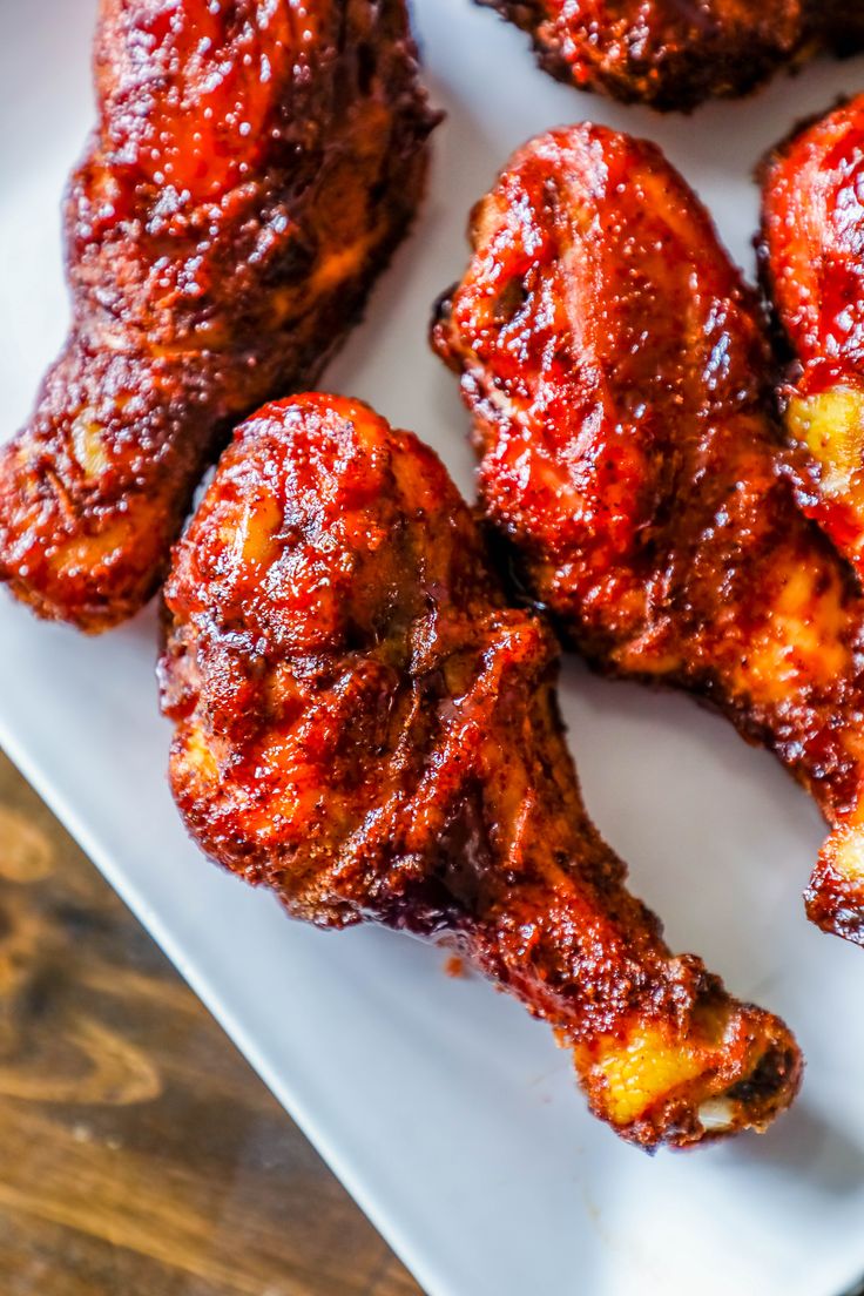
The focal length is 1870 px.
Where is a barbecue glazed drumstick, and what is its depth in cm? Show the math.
Position in the image: (426, 763)
Edge pixels: (214, 484), (706, 1132)
Apparent span = √((706 − 214)² + (1132 − 484)²) = 814 px
Physical span ≈ 11.8 cm
Depth = focal length × physical span ÷ apparent span = 1870 × 11.8 ÷ 814 = 27.1 cm
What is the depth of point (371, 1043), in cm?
30.3
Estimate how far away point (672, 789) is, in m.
0.306
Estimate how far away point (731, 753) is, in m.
0.305
